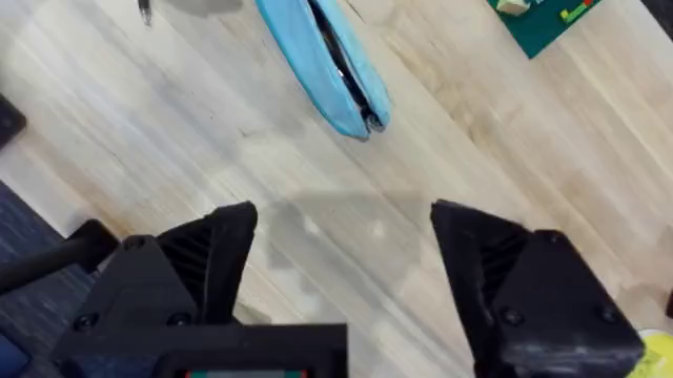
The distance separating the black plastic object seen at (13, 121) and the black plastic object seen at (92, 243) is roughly 0.16 m.
